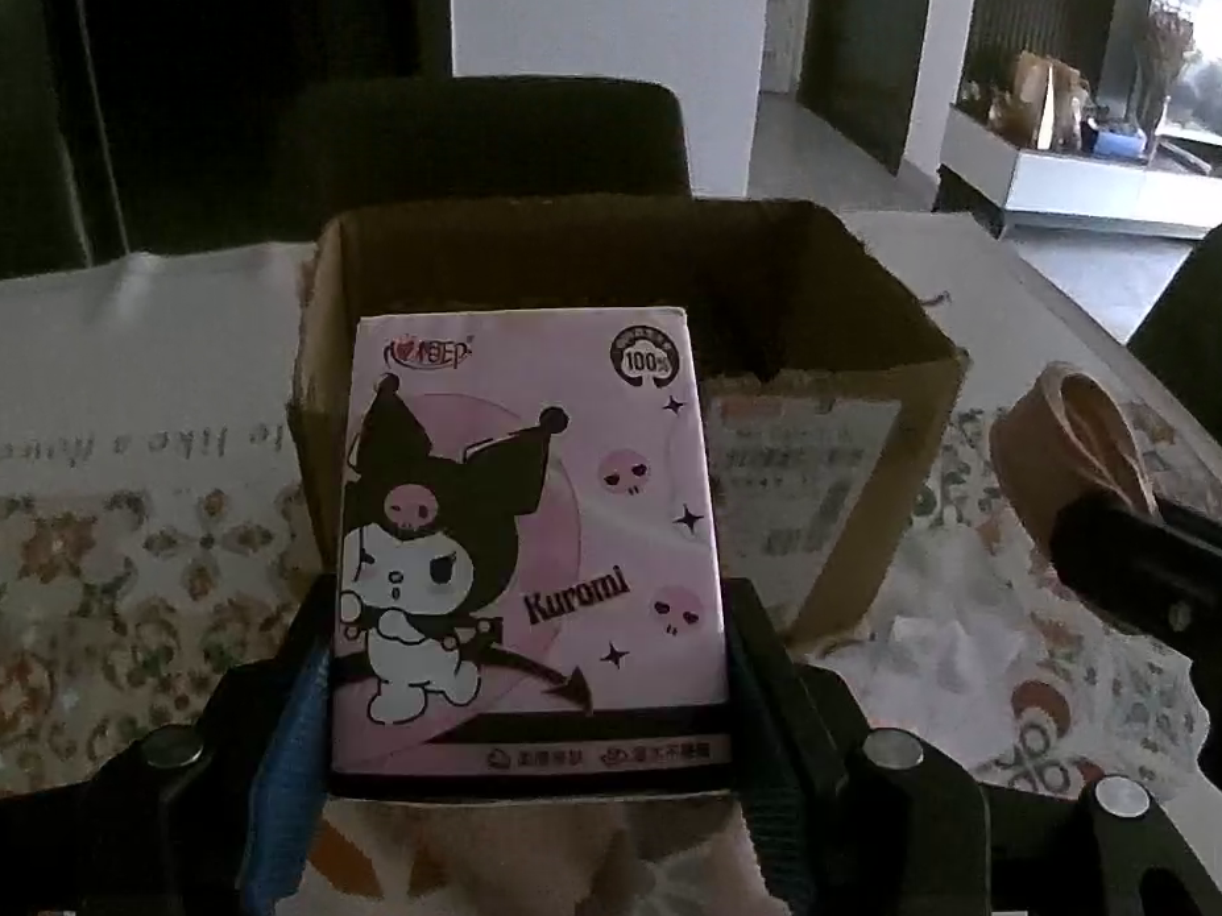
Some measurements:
**Question:** Up or down: where is the pink Kuromi tissue pack in the image relative to the open cardboard box @ (819, 286)?
**Answer:** down

**Question:** Compared with 4 inches, is the pink Kuromi tissue pack narrower?
**Answer:** Yes.

**Question:** In the photo, does the pink Kuromi tissue pack lie right or left of the open cardboard box @ (819, 286)?
**Answer:** left

**Question:** Relative to the camera, is the open cardboard box @ (819, 286) closer or farther than the pink Kuromi tissue pack?
**Answer:** farther

